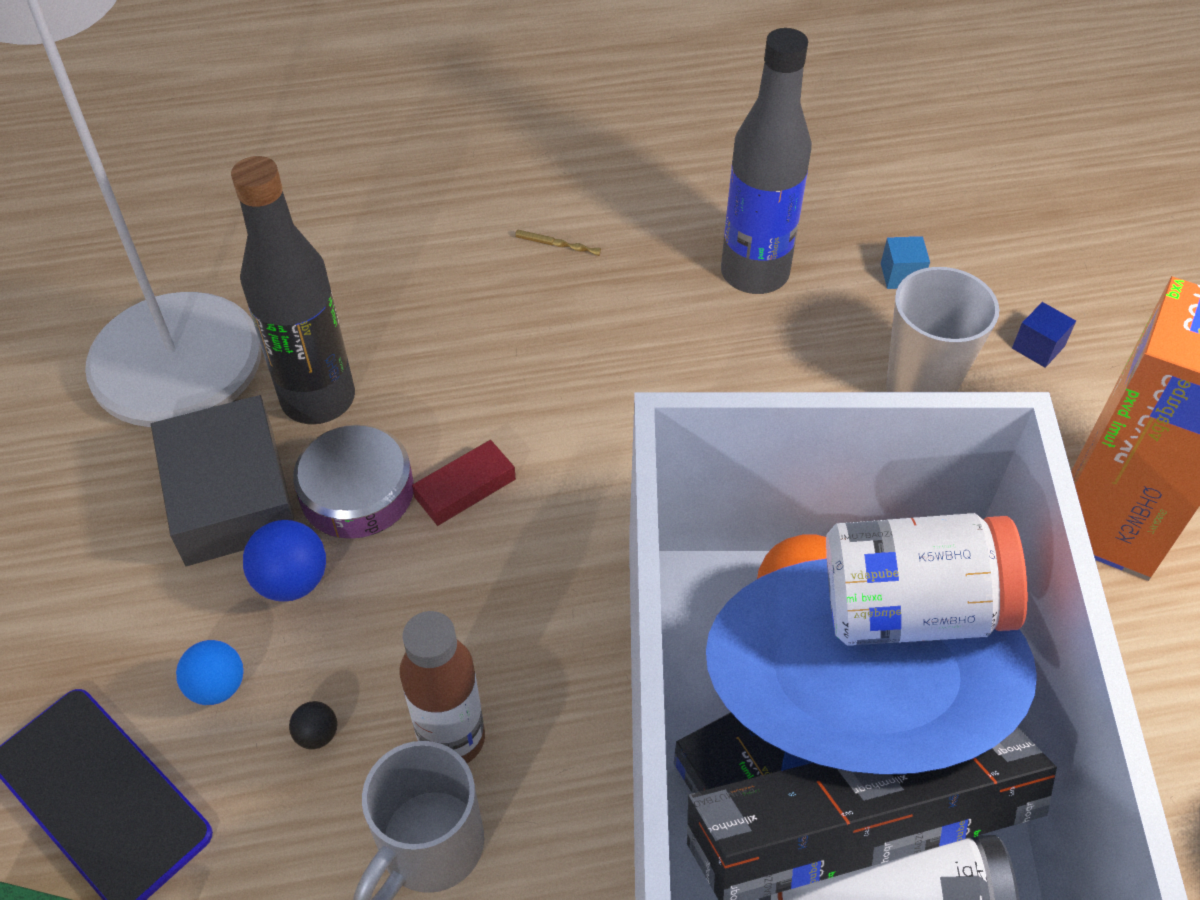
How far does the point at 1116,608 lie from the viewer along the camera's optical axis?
89.6 centimetres

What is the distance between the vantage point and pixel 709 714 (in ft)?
2.770

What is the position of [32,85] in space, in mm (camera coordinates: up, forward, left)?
(358, 1244, 558)

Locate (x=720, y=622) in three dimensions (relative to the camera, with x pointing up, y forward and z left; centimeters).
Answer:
(-10.6, 77.5, -7.4)

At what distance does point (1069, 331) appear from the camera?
1.020 meters

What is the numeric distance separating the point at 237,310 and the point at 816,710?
1.938 feet

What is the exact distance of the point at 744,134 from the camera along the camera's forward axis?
969mm

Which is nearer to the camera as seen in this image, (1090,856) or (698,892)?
(1090,856)

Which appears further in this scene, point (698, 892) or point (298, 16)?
point (298, 16)

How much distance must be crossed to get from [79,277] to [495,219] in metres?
0.361

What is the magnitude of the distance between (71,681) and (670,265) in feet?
1.895

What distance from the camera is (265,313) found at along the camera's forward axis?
2.933 feet

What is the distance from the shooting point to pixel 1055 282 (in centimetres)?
108.6

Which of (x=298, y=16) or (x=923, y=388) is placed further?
(x=298, y=16)

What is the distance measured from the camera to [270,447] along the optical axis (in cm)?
92.6

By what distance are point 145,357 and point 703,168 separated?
1.709ft

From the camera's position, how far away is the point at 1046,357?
1.021 metres
